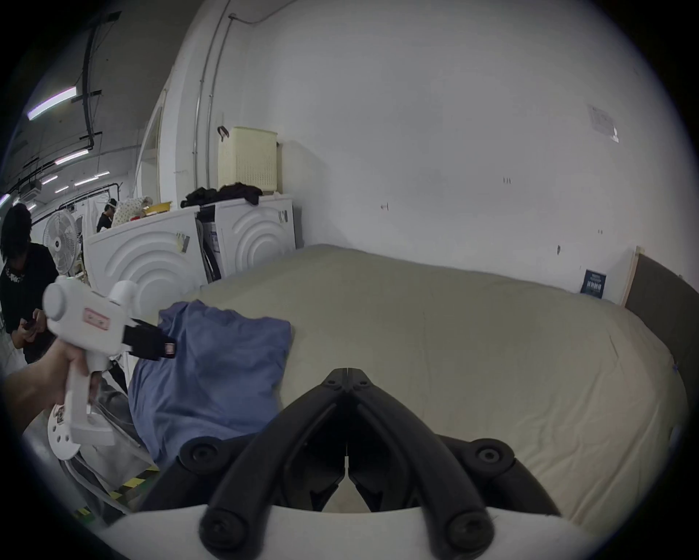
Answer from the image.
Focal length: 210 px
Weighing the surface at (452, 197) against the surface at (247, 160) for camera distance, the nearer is the surface at (452, 197).
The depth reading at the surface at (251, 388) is 30.7 cm.
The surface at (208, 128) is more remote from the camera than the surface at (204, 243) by 33.9 cm.
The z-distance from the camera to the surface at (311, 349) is 42.1 cm.
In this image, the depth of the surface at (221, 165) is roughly 106.9 cm.
